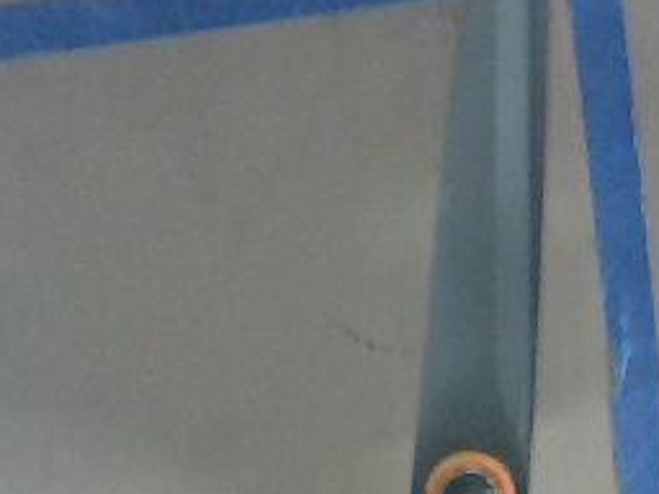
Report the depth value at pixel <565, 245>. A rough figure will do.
In this image, the depth of pixel <565, 245> is roughly 229 mm.

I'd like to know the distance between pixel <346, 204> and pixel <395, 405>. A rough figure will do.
Going straight from pixel <346, 204> to pixel <395, 405> covers 41 mm.

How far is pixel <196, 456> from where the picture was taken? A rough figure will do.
Relative to the camera, pixel <196, 456> sits at a depth of 236 mm.

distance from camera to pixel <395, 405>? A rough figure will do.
The camera sees pixel <395, 405> at a depth of 234 mm.

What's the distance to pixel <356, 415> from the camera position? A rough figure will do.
The estimated depth of pixel <356, 415> from the camera is 234 mm.

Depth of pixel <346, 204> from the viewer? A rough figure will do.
The range from the camera to pixel <346, 204> is 229 mm.

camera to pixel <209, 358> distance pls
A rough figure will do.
The distance between the camera and pixel <209, 358> comes out to 234 mm.

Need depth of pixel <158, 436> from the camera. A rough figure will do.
From where the picture was taken, pixel <158, 436> is about 236 mm away.

